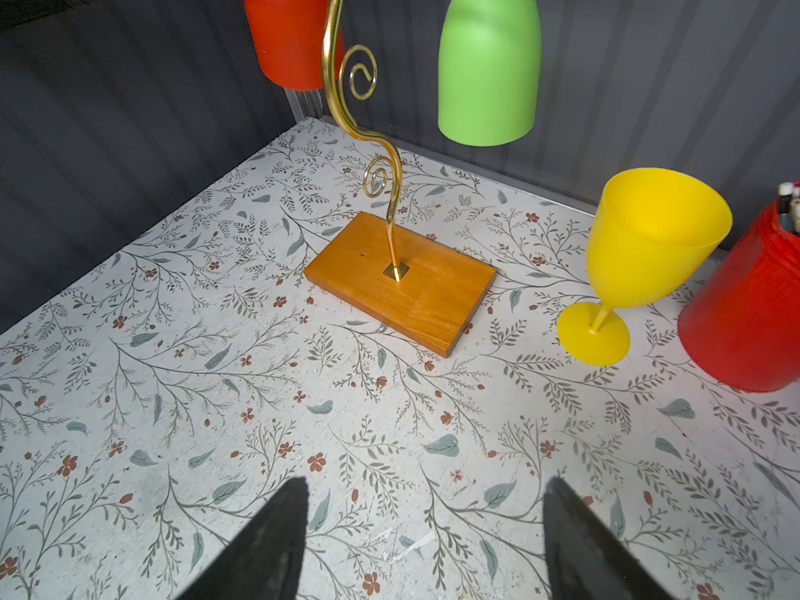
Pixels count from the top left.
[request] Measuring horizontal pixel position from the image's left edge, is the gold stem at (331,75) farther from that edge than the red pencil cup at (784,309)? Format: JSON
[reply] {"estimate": "no"}
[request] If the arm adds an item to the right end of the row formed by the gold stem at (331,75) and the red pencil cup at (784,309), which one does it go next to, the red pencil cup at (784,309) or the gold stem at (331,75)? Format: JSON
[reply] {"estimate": "the red pencil cup"}
